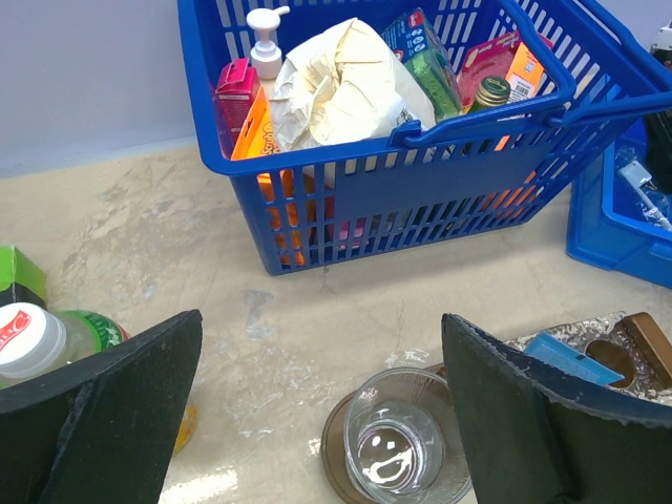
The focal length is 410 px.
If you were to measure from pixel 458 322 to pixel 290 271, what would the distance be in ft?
1.05

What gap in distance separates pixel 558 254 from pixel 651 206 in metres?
0.11

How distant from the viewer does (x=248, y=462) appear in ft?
1.14

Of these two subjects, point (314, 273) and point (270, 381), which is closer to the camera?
point (270, 381)

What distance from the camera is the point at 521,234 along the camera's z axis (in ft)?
1.64

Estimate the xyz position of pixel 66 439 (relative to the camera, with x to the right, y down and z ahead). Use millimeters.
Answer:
(-51, 34, 74)

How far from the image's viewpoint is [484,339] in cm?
11.2

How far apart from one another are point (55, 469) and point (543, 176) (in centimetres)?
43.6

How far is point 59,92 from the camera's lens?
471 millimetres

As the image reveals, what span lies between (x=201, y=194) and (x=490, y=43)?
383 mm

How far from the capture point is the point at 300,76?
31.1 cm

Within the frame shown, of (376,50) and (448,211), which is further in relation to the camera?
(448,211)

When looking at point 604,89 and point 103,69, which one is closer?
point 604,89

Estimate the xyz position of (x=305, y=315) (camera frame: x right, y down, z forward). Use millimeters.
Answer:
(-39, 62, 424)

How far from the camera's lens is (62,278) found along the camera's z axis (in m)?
0.42

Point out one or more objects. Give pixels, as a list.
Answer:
- clear glass cup (393, 452)

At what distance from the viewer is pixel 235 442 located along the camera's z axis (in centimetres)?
35.6

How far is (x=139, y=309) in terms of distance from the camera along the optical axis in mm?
414
